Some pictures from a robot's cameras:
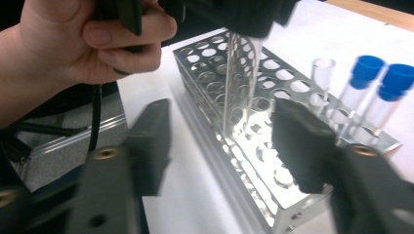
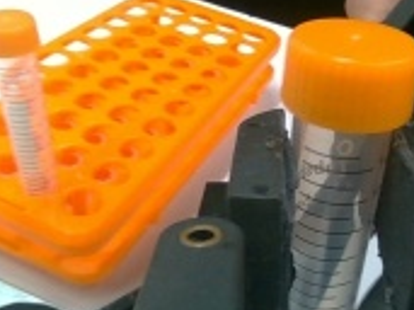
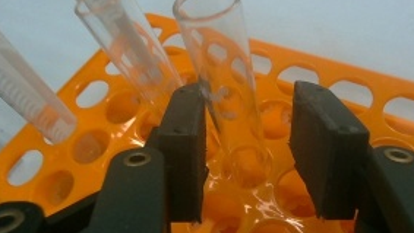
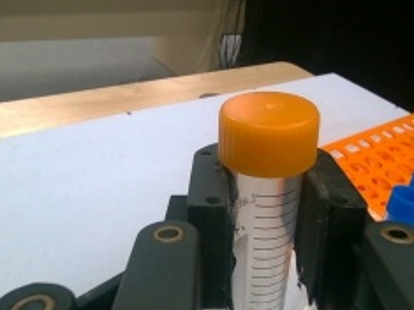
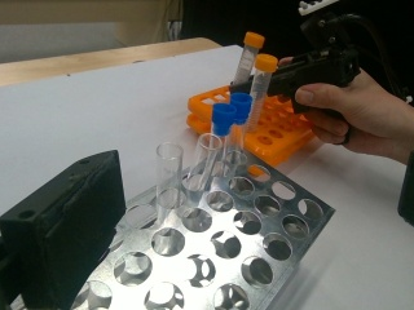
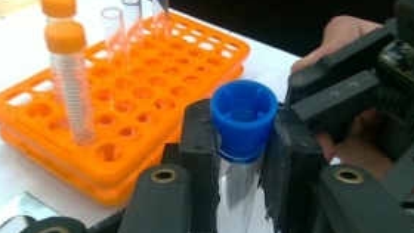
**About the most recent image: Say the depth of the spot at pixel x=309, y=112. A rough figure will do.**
6 inches

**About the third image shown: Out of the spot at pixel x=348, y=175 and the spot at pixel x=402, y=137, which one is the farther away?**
the spot at pixel x=402, y=137

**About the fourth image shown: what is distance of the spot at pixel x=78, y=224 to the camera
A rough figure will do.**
11 inches

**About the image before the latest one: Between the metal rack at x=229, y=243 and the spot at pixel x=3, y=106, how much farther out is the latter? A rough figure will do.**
7 inches

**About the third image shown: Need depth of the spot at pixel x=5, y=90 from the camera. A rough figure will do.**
5 inches

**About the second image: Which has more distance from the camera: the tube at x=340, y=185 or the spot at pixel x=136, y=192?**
the spot at pixel x=136, y=192

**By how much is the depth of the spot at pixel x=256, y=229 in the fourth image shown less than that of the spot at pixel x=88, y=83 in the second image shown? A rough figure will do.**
9 inches

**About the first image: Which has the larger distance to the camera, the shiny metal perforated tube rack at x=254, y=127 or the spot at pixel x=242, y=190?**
the spot at pixel x=242, y=190

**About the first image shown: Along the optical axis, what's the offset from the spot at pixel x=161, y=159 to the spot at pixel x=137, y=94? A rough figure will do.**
11 inches

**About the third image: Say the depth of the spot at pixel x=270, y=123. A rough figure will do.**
5 inches

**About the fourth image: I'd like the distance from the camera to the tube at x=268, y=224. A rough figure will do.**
4 inches

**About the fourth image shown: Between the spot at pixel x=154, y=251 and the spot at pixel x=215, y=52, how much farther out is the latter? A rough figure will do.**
71 inches

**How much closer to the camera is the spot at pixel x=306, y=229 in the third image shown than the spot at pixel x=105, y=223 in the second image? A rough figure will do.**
6 inches

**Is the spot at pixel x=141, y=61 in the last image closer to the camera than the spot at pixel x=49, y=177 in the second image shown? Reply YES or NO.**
NO

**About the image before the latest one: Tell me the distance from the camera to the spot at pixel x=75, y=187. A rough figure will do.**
3 inches

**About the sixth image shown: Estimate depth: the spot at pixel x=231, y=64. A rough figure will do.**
13 inches

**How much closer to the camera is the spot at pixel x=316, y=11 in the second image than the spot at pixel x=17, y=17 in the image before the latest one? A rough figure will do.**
9 inches

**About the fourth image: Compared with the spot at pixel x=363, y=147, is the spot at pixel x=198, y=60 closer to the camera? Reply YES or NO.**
NO

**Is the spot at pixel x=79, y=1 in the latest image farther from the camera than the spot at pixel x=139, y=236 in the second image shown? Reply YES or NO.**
YES

